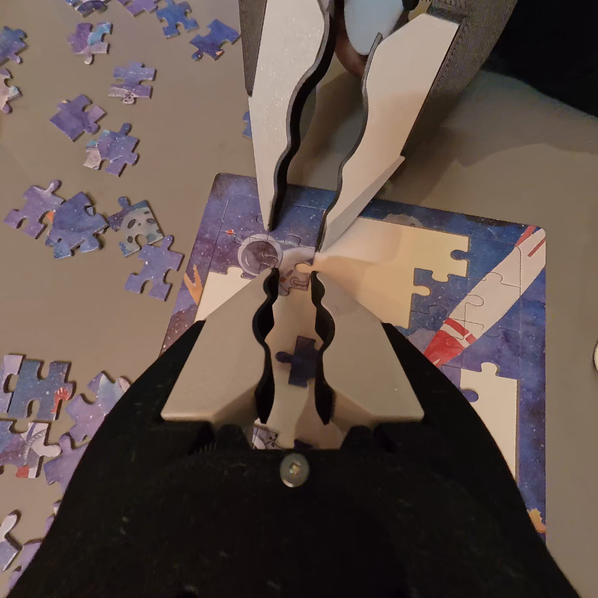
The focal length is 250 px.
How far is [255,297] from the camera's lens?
0.108 meters

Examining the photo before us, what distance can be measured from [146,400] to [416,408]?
7.2cm

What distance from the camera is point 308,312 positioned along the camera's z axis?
15.2 centimetres

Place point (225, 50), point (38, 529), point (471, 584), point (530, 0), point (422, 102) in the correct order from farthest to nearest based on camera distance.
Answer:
point (225, 50) → point (530, 0) → point (38, 529) → point (422, 102) → point (471, 584)

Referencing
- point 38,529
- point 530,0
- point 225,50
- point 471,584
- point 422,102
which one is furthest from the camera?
point 225,50

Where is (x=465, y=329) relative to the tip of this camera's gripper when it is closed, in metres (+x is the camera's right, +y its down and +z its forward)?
(0.098, 0.033, -0.005)

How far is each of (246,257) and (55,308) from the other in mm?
121

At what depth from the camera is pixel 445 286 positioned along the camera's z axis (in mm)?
153

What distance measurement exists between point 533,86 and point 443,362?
214mm

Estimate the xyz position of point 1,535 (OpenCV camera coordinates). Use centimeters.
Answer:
(-15.2, 12.1, 12.8)

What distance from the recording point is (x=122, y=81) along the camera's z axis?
0.191m

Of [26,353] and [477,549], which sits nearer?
[477,549]

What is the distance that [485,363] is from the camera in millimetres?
144

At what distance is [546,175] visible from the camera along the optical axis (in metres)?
0.169

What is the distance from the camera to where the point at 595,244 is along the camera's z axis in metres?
0.158

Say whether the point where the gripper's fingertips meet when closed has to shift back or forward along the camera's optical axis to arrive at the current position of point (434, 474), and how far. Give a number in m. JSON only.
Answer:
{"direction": "back", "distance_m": 0.103}

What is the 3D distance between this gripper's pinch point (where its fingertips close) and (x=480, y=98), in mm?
188

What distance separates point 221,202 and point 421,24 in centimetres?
12.8

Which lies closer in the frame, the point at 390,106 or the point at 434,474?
the point at 434,474

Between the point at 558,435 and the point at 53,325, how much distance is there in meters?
0.295

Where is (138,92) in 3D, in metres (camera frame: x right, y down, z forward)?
(-0.119, -0.154, 0.187)

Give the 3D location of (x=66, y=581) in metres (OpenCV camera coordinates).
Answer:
(-0.035, 0.042, 0.038)

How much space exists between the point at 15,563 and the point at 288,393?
0.159m

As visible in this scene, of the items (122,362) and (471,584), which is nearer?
(471,584)

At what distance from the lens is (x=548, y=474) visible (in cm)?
13.1

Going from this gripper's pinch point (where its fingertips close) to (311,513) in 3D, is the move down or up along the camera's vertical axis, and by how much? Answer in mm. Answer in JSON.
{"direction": "down", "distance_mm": 52}

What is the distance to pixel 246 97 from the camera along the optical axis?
0.186m
